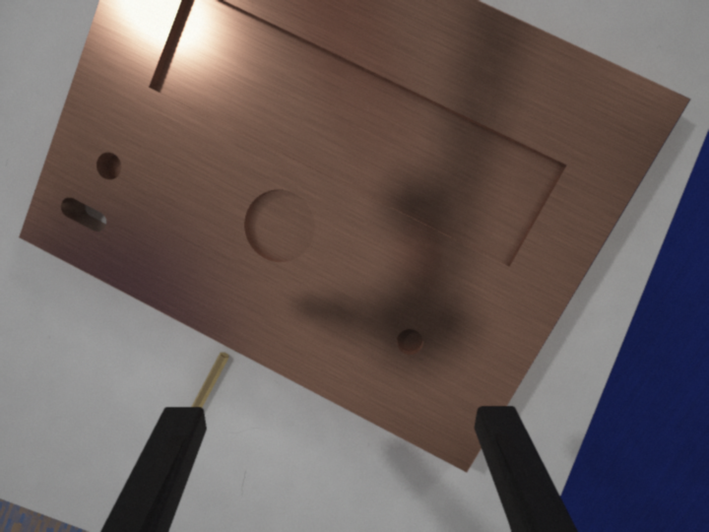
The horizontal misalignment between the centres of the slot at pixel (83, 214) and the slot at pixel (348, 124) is 11 centimetres.
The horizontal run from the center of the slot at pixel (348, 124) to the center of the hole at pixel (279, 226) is 5 centimetres.
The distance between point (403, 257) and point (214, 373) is 10 centimetres.
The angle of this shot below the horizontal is 80 deg.
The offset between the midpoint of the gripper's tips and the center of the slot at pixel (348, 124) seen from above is 8 centimetres.
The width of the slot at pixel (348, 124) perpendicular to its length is 4 centimetres.
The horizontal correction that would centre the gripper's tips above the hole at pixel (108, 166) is 12 centimetres.
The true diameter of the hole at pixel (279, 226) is 3 centimetres.
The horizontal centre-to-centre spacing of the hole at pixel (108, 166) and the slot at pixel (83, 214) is 2 centimetres.
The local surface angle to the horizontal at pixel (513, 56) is 0 deg.
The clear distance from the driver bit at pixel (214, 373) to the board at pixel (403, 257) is 1 centimetre.
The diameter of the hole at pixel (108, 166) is 1 centimetre.
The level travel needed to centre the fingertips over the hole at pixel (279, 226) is 6 centimetres.
